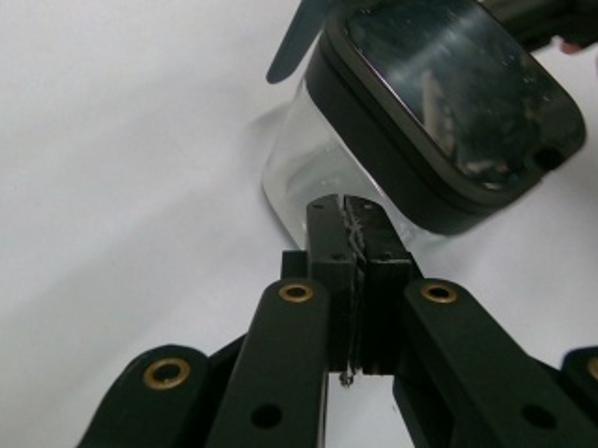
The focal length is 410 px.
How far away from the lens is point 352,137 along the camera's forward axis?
0.122m

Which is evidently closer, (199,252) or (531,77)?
(531,77)

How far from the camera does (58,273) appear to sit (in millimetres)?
141

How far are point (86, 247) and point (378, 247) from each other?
115 mm

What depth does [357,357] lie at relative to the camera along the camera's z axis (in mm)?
81

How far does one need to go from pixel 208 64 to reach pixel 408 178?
140mm

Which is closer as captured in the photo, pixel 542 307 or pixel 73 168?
pixel 73 168

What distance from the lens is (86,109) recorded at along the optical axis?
0.174 meters

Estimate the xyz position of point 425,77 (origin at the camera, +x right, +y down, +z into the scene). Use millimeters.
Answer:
(36, -42, 115)

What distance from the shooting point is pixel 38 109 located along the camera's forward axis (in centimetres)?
16.7

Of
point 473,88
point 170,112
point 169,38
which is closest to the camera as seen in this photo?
point 473,88

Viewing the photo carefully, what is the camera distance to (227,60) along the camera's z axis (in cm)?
21.2

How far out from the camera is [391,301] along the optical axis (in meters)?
0.079

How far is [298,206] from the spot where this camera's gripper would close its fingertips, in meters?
0.057

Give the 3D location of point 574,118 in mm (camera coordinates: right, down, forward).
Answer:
(86, -33, 126)

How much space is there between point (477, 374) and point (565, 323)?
18.5cm

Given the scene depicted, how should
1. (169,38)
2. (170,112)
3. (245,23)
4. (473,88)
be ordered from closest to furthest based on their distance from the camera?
(473,88) → (170,112) → (169,38) → (245,23)

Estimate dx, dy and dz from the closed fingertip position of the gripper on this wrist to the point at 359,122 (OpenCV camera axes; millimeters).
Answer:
(7, -36, 5)

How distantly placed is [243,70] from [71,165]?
3.91 inches

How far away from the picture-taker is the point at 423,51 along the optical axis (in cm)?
11.9

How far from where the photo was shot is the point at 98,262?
0.147 metres

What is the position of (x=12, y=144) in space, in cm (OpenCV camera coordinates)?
(-11.2, -3.1, 15.7)

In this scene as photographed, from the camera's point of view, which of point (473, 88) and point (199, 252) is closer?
point (473, 88)

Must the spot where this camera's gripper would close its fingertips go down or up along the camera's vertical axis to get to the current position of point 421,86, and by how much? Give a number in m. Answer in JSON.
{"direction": "up", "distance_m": 0.045}

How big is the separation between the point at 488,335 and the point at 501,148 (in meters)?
0.068

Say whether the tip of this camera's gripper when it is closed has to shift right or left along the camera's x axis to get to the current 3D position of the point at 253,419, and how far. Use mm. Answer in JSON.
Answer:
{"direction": "left", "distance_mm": 16}
